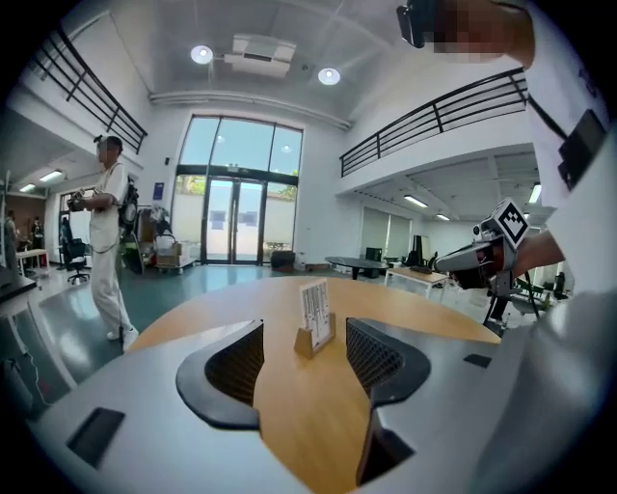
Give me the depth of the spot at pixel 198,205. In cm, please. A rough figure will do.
I'd estimate 301cm.
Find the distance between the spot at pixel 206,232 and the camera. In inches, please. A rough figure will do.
Maybe 126in.
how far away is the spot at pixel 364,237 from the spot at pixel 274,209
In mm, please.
Estimated: 2991mm.
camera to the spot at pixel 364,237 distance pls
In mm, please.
It's 4609mm away.
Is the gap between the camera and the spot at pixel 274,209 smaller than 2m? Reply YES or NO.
NO
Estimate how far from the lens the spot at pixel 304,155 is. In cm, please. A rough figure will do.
I'd estimate 352cm.
